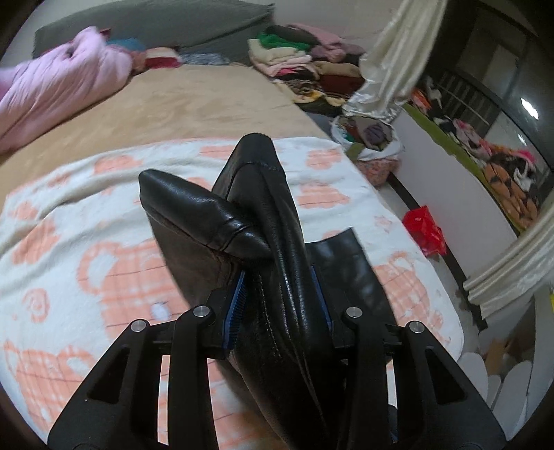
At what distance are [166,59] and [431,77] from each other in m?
2.22

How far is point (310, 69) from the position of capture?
120.6cm

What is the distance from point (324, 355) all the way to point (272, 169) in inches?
4.04

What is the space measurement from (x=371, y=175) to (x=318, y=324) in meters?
1.52

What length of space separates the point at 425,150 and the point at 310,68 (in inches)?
41.58

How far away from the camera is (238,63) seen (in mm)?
1337

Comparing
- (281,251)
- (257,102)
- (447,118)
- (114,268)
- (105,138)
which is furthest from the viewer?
(447,118)

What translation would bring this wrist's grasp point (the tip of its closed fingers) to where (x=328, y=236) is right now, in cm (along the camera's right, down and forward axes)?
(9.7, -0.5, 27.4)

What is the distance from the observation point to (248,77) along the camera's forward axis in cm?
108.6

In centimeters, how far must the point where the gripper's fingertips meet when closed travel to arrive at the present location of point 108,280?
26.5

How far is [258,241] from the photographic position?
0.320 feet

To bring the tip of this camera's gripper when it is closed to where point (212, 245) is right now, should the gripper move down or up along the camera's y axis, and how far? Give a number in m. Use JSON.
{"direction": "up", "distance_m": 0.022}

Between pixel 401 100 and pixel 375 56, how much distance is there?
0.42m

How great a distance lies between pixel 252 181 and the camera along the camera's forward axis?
118mm

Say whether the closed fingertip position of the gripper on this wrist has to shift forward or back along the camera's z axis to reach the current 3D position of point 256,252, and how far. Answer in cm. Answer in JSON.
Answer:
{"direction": "back", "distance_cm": 3.5}

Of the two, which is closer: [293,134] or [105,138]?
[105,138]

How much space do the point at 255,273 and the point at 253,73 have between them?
1.51 metres

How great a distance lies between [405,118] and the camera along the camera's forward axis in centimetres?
137.8

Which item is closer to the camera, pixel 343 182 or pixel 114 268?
pixel 114 268

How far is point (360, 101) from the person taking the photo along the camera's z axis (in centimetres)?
141.3

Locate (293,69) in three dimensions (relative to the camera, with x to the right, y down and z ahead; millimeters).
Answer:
(104, -1029, 1182)

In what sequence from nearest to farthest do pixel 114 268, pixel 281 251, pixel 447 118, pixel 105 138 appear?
pixel 281 251 < pixel 114 268 < pixel 105 138 < pixel 447 118

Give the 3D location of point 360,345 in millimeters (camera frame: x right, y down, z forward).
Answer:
(27, 40, 56)

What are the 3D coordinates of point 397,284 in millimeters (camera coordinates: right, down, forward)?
(244, 128, 373)

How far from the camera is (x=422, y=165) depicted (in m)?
1.35

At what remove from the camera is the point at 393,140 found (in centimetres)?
129.2

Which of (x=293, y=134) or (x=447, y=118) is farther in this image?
(x=447, y=118)
